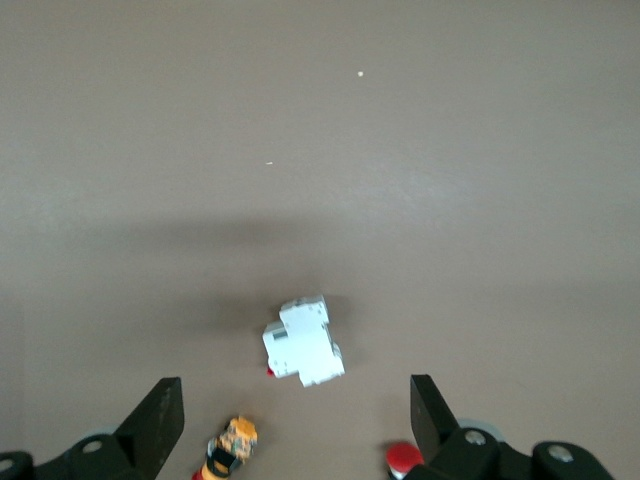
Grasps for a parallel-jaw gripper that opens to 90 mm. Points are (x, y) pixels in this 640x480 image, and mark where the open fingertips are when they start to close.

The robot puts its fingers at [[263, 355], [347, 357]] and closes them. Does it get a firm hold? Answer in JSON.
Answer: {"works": true}

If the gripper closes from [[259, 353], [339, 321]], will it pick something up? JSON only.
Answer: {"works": true}

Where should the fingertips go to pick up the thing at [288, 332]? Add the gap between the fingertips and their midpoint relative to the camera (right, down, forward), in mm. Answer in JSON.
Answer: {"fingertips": [[260, 331], [347, 346]], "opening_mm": 90, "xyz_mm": [-19, 100, 396]}

